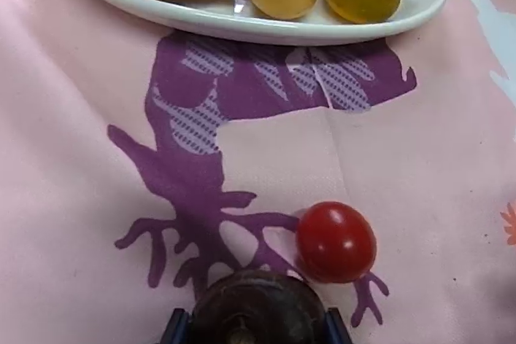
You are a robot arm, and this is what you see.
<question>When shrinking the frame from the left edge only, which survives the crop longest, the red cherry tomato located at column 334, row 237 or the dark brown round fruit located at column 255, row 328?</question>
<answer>the red cherry tomato</answer>
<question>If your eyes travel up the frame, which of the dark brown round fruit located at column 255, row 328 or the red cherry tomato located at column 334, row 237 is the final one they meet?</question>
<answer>the red cherry tomato</answer>
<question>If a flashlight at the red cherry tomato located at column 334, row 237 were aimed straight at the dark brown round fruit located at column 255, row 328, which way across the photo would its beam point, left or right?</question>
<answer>left</answer>
